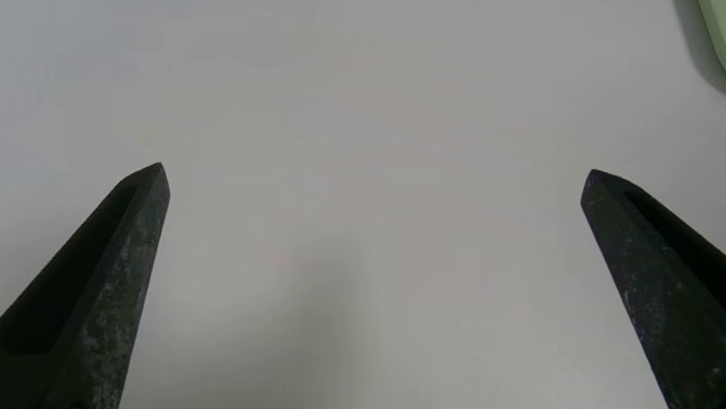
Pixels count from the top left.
Operator: Where along the depth axis is pixel (379, 139), counting from the camera in centimeters?
Robot: 27.2
Operator: Say the depth of pixel (618, 142). Give it in centimeters.
Robot: 27.3
Operator: Quick one: depth of pixel (153, 15) in centimeters?
Robot: 30.7
Operator: From where the camera is, is pixel (101, 185) the more distant one compared to pixel (84, 392)?
Robot: Yes.
Operator: Depth of pixel (190, 378) from the viewer in centimeters?
Robot: 22.1
Operator: Work out how far pixel (62, 378) is from the camera's viewpoint. Give it in centimeters.
Robot: 6.9
